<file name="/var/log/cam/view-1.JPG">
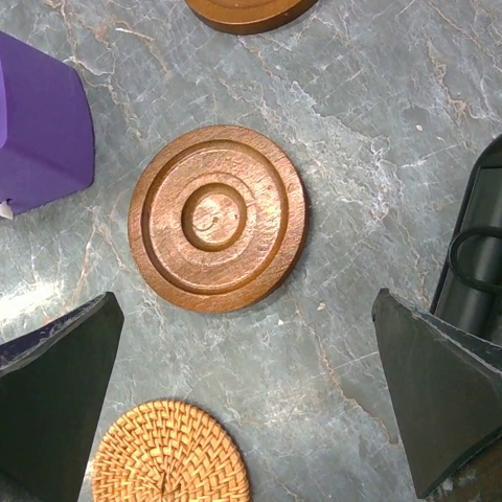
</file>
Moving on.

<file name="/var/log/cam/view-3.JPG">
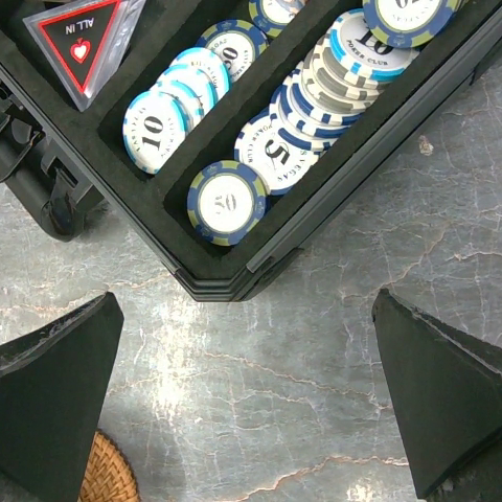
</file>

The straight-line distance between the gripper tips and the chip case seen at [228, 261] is 5 centimetres.
